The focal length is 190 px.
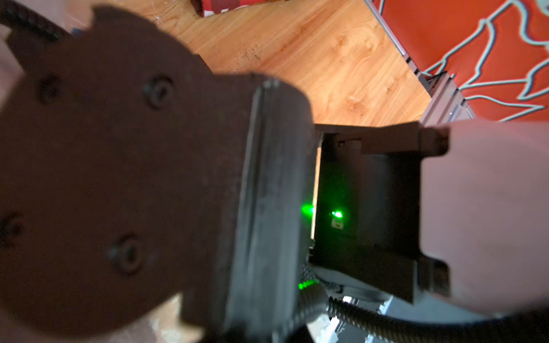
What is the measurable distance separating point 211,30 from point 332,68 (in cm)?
18.8

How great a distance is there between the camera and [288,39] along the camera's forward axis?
0.289 m

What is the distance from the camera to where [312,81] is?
29.8 centimetres

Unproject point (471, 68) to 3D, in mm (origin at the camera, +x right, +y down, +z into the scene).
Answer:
(395, -187, 387)

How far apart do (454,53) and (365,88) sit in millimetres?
232

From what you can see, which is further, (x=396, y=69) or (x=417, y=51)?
(x=417, y=51)

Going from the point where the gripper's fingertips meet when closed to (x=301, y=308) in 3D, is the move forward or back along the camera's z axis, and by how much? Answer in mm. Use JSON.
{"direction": "back", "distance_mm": 43}

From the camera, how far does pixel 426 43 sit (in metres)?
0.407

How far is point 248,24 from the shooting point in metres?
0.269

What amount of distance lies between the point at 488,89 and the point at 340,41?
0.337 meters

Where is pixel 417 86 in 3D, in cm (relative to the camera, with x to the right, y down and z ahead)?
(27.5, -14.8, 37.6)

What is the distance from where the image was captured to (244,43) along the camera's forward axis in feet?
0.869

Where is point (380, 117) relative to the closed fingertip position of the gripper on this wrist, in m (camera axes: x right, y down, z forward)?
(0.182, -0.131, 0.243)

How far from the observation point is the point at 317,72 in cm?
30.2

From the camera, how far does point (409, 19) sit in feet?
1.310

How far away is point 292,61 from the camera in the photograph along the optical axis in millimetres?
288

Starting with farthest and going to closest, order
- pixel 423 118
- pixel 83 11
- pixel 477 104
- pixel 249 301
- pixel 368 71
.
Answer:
pixel 477 104, pixel 423 118, pixel 368 71, pixel 83 11, pixel 249 301

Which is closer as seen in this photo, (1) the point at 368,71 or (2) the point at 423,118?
(1) the point at 368,71

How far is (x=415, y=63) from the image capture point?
17.45 inches

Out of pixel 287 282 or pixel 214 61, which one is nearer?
pixel 287 282

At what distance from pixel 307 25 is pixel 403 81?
21.0 cm

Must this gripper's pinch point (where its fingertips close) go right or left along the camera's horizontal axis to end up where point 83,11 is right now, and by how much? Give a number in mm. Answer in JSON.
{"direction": "left", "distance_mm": 209}

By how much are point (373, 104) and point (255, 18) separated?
0.750 feet

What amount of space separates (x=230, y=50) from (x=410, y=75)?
34.2cm

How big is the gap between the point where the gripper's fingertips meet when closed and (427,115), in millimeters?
436

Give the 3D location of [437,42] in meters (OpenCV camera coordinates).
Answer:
(0.331, -0.241, 0.396)

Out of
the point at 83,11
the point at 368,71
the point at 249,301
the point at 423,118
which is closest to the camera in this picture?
the point at 249,301
